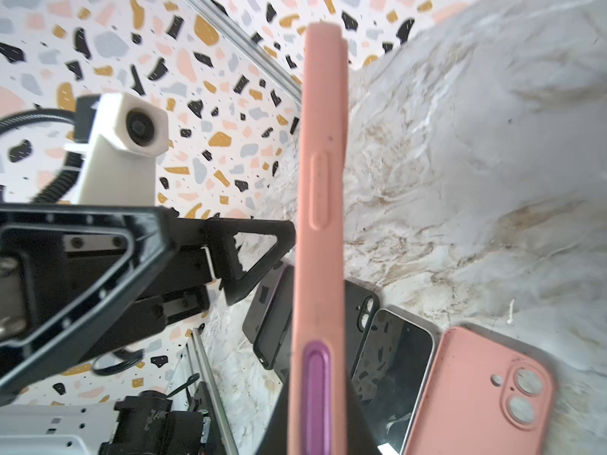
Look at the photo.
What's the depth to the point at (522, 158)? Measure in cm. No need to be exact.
about 23cm

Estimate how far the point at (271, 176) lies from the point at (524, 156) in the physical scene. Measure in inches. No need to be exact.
about 26in

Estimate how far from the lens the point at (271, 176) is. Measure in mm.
about 811mm

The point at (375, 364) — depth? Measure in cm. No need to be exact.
about 26cm

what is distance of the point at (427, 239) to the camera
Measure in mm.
about 273mm

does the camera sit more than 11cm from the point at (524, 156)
yes

